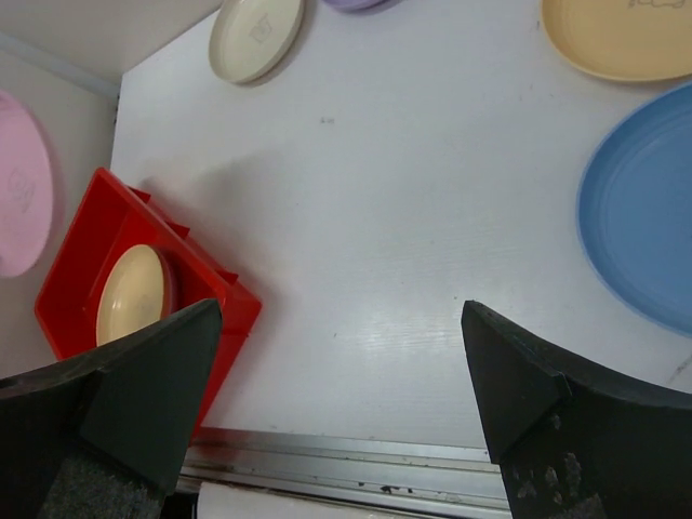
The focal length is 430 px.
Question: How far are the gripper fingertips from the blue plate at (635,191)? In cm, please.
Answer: 31.3 cm

